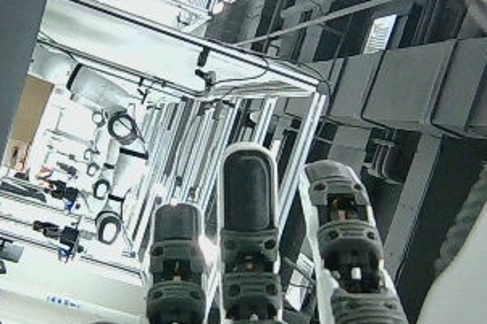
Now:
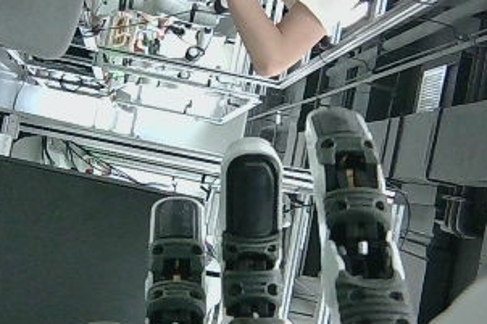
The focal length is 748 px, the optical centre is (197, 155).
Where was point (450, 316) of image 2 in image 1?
on the gripper
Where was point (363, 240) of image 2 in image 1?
moved
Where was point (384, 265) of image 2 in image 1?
moved
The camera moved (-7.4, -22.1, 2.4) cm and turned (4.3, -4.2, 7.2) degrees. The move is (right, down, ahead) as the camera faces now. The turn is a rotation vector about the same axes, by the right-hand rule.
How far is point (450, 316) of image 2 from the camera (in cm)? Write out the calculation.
In image 1: it moves with the camera, so can't triangulate
Depth by eye ≈ 9.0 cm
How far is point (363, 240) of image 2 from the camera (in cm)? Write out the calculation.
In image 1: it moved, so can't triangulate
Depth by eye ≈ 19.0 cm
